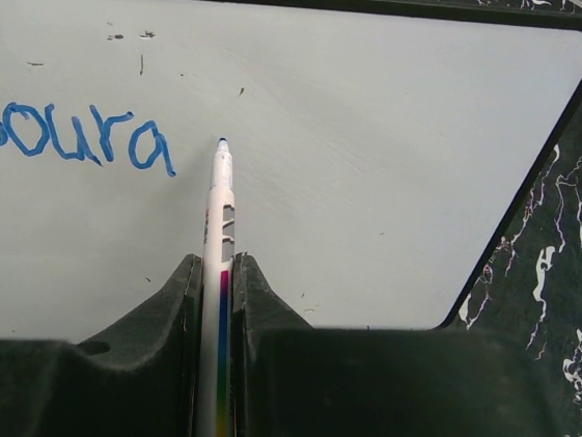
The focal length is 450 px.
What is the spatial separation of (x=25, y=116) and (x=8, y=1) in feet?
0.146

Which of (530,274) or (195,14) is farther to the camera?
(530,274)

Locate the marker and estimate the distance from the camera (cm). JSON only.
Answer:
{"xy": [221, 208], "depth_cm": 15.2}

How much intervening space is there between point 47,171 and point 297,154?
114 mm

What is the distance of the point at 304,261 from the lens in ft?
0.838

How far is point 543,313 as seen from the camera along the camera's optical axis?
39.2cm

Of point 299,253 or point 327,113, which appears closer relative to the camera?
point 327,113

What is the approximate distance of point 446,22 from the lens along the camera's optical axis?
18.6 centimetres

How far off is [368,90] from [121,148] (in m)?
0.110

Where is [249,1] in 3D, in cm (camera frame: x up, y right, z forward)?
(8.1, -1.6, 16.5)

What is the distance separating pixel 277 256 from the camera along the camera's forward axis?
249 mm

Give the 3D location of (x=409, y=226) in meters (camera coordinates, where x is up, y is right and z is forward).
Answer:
(-0.004, 0.063, 0.253)

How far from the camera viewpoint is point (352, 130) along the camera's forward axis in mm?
208

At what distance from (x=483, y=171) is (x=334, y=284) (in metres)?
0.102

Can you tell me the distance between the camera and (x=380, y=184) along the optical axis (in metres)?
0.231

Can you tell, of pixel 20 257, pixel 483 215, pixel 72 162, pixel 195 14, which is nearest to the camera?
pixel 195 14

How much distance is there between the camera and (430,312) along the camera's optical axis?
308 millimetres

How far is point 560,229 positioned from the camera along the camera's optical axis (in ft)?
1.376

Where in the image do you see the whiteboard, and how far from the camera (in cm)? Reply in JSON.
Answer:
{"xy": [384, 166], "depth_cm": 22.5}
